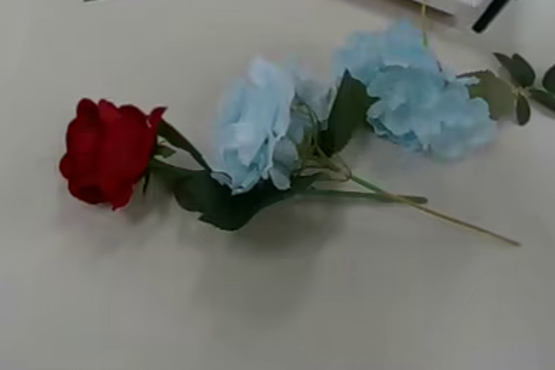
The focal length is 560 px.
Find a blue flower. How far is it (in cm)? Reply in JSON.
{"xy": [412, 99], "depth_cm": 52.3}
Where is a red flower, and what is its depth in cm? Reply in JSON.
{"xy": [105, 150], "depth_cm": 40.0}
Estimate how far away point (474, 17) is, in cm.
70.6
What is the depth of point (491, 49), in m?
0.710
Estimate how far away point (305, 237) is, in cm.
46.0
